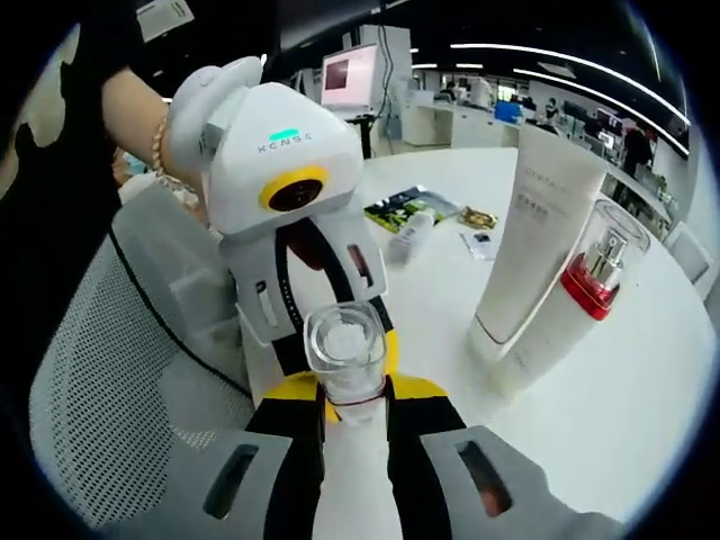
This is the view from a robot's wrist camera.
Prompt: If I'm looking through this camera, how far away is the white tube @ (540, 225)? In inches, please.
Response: Depth: 4 in.

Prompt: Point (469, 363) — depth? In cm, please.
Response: It's roughly 19 cm from the lens.

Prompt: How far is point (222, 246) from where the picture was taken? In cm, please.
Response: It's about 12 cm away.

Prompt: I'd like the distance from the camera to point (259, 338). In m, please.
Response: Point (259, 338) sits about 0.12 m away.

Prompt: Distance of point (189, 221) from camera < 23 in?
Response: yes

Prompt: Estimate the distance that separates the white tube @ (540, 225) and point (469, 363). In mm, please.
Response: Best guess: 137 mm.

